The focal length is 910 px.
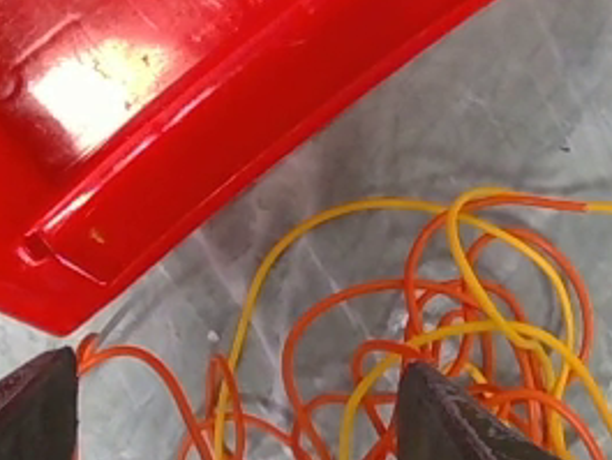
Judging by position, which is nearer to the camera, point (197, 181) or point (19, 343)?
point (197, 181)

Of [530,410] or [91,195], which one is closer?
[91,195]

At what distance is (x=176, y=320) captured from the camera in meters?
0.207

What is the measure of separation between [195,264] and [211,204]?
1.49 inches

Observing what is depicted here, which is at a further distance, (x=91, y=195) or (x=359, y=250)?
(x=359, y=250)

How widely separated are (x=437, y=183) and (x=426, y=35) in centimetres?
4.6

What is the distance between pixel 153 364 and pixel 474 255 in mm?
78

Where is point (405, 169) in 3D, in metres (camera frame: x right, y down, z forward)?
(0.022, -0.013, 0.205)

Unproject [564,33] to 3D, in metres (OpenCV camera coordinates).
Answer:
(0.057, -0.043, 0.202)

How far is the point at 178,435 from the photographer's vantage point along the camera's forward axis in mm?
212

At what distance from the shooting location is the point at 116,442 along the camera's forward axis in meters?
0.211

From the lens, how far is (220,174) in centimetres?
16.7

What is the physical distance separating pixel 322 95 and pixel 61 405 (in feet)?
0.235

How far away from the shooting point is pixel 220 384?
0.690 feet

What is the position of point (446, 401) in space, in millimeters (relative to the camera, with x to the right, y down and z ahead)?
(19, 23, 120)

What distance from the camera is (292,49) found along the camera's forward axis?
0.514ft

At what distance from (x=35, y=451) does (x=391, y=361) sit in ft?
0.345

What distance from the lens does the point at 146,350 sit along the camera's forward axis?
0.208 metres

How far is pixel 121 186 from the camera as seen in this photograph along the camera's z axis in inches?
6.22

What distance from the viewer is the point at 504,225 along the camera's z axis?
20.8 cm
